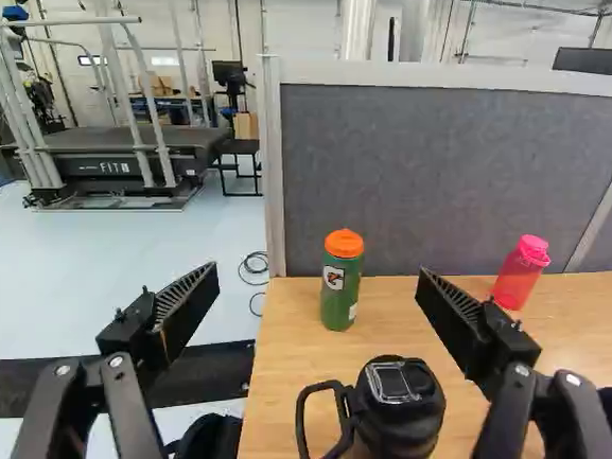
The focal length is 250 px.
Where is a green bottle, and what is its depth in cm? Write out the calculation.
Pixel: (339, 288)
Edges: (323, 279), (360, 281)
Apparent size = sqrt((360 - 323)^2 + (281 - 279)^2) = 37 px
Actual size ≈ 6.7 cm
Depth = focal length * actual size / apparent size = 250 * 6.7 / 37 = 45.3 cm
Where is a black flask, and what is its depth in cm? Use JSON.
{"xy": [392, 406], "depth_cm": 17.7}
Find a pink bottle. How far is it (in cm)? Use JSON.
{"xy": [523, 271], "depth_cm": 52.7}
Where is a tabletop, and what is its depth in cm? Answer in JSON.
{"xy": [285, 395], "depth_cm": 40.1}
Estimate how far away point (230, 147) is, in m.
2.717
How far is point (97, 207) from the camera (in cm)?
239.9
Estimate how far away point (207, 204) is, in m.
2.569
